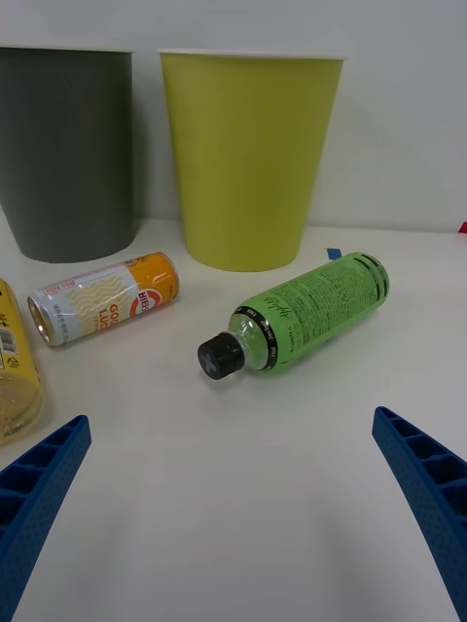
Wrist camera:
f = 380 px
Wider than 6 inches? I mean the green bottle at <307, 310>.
no
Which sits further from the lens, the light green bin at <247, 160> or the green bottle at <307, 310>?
light green bin
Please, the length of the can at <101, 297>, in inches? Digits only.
5.4
